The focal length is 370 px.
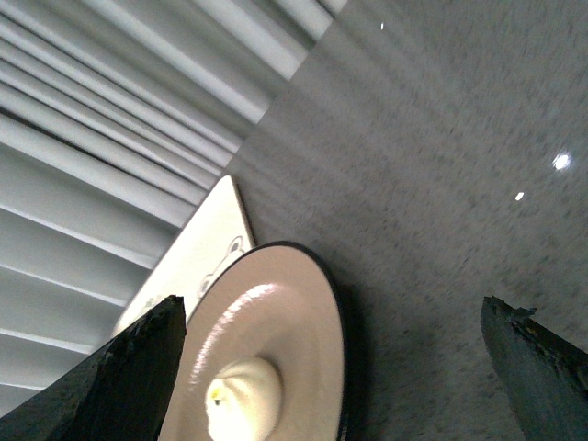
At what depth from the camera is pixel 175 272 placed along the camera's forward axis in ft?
2.017

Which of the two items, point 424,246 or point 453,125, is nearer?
point 424,246

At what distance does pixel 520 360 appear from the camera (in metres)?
0.084

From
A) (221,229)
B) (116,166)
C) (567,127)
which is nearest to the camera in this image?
(567,127)

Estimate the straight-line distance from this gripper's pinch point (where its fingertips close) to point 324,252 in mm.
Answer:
219

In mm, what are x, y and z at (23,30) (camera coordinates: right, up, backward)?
(-360, 259, -483)

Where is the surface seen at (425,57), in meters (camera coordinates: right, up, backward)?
(0.118, 0.150, -0.325)

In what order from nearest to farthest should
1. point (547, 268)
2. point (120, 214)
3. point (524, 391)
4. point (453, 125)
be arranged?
1. point (524, 391)
2. point (547, 268)
3. point (453, 125)
4. point (120, 214)

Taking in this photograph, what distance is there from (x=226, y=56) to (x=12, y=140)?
351 mm

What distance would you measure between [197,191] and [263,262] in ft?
1.372

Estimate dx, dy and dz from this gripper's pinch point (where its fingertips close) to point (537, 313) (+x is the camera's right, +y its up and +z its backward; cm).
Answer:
(10.6, -1.9, -6.9)

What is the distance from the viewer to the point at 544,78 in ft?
0.727

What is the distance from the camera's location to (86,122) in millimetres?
558

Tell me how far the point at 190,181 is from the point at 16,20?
1.048ft

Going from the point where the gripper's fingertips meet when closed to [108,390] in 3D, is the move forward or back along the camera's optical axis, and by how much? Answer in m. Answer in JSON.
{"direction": "back", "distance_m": 0.035}

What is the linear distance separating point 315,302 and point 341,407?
0.073 meters

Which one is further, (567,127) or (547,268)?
(567,127)

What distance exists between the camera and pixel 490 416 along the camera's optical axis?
0.165m

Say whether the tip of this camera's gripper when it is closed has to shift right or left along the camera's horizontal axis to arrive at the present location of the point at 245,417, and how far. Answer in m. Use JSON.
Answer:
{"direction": "left", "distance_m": 0.037}

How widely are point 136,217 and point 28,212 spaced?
6.72 inches

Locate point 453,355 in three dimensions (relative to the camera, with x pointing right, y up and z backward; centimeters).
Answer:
(8.4, -6.8, -19.1)

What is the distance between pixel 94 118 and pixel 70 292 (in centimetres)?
40.5

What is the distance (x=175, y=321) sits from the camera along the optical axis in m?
0.092

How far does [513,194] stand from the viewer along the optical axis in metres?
0.205

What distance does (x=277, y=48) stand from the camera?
1.885ft

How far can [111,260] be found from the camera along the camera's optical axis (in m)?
0.735

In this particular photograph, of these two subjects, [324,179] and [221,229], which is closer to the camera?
[324,179]
